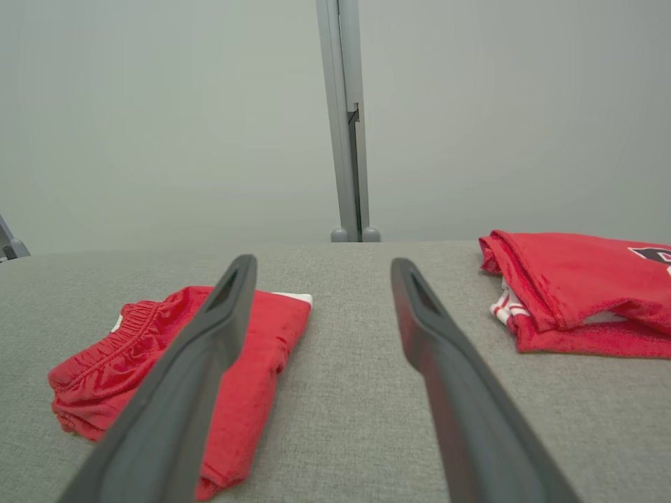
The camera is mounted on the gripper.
what is distance of the garment near x=106, y=378 to the camera
Tell me briefly.
219 millimetres.

How far from the camera would you say point x=149, y=34 is? Tell me briefly.
620 millimetres from the camera.

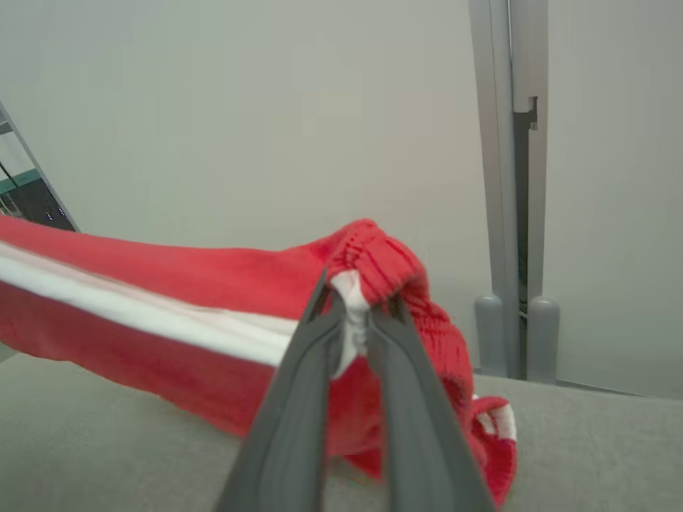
what is distance of point x=619, y=473 to the camera
Tell me briefly.
171 millimetres.

How far from the camera would you say point x=226, y=48 is? Tell me briefly.
466 millimetres from the camera.

